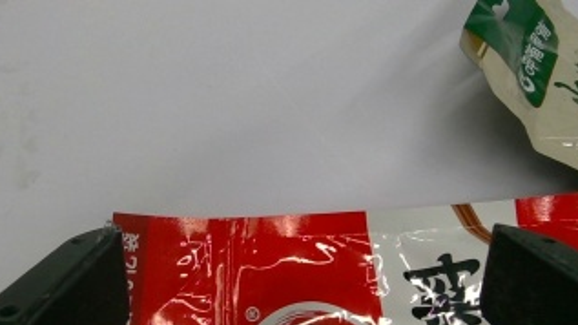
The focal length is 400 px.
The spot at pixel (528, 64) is 2.2 centimeters above the tabletop.
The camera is 15.3 centimeters above the tabletop.
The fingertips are 5.0 centimeters off the tabletop.
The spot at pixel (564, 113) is 1.9 centimeters above the tabletop.
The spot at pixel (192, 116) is 0.0 centimeters above the tabletop.
